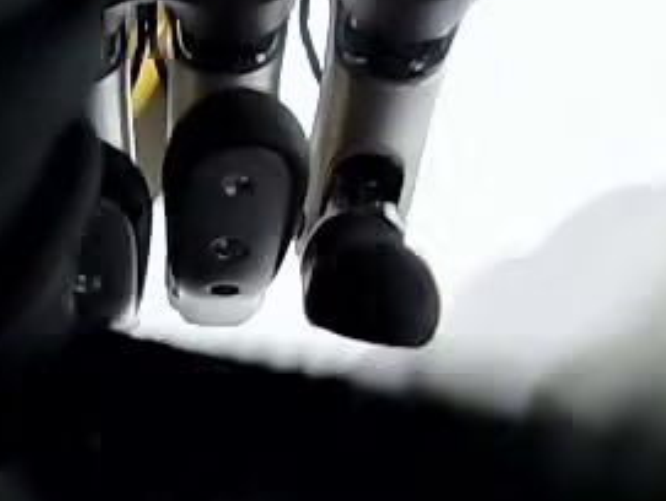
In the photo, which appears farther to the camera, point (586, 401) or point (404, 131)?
point (404, 131)

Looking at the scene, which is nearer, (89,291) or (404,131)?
(89,291)

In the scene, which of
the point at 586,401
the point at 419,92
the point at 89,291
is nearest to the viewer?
the point at 586,401

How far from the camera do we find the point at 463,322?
111 millimetres

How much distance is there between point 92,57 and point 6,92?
0.01 metres

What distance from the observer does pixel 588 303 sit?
0.328 ft

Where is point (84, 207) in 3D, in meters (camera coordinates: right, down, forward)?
(-0.025, -0.005, 0.072)

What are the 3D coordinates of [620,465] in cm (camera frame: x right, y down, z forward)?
(2.5, 1.9, 7.0)

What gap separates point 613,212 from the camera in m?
0.12

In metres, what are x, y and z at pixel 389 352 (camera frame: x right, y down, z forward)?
(0.007, 0.014, 0.105)

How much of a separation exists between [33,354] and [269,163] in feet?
0.19

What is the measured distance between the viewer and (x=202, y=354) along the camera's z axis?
9.3cm

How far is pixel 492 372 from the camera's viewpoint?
8.4 centimetres

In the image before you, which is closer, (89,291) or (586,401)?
(586,401)

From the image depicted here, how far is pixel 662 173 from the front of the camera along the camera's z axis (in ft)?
0.38

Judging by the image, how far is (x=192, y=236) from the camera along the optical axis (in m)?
0.12

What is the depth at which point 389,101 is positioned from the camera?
0.13m

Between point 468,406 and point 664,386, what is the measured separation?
1.8cm

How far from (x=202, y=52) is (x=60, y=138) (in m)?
0.06

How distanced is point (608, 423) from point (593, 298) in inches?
0.98

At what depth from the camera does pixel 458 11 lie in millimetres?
105

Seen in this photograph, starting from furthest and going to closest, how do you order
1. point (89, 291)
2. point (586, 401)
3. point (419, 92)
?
point (419, 92), point (89, 291), point (586, 401)

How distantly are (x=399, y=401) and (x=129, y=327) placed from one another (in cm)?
4.7
